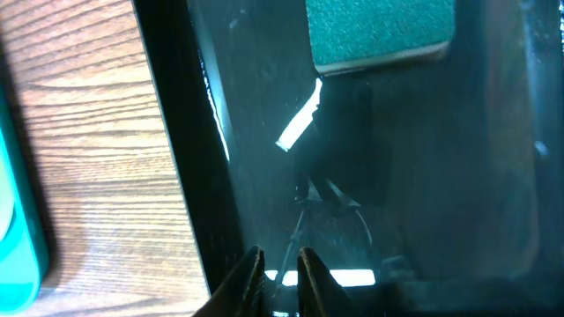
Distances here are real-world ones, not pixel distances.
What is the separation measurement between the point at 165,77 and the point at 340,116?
0.303 ft

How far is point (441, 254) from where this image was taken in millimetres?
158

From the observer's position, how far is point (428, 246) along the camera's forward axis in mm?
159

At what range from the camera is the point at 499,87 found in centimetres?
13.7

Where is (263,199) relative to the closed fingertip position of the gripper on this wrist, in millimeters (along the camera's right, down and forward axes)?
(-10, -9, 79)

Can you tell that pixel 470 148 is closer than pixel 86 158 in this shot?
Yes

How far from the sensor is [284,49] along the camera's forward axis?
0.506 feet

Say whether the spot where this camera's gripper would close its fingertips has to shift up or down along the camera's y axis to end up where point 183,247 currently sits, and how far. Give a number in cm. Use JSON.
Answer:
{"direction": "down", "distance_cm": 2.7}

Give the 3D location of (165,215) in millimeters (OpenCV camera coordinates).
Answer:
(-77, 39, 193)

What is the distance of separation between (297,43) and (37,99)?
7.30 inches

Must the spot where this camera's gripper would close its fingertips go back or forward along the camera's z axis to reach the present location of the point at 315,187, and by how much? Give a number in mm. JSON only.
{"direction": "forward", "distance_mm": 71}

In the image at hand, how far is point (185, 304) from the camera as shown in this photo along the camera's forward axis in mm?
204

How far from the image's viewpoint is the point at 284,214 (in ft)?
0.567

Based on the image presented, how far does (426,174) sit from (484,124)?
0.036 meters

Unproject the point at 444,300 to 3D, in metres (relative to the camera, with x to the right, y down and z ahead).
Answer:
(0.095, 0.083, 0.163)

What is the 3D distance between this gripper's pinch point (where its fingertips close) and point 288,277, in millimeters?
96

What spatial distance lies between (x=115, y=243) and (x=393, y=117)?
20.7cm

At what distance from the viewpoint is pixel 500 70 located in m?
0.135

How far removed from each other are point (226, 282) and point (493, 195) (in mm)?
147

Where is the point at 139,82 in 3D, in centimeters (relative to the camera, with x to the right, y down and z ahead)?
(-8.8, -4.7, 17.9)

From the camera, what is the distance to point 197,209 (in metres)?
0.153

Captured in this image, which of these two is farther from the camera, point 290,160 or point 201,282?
point 201,282

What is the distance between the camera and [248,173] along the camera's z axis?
173mm

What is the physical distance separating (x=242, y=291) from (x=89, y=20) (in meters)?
0.197

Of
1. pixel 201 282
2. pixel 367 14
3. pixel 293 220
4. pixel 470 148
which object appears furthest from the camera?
pixel 201 282

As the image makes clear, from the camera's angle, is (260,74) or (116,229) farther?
(116,229)

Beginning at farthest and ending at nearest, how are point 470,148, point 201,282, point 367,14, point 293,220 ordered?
point 201,282 > point 293,220 > point 470,148 > point 367,14
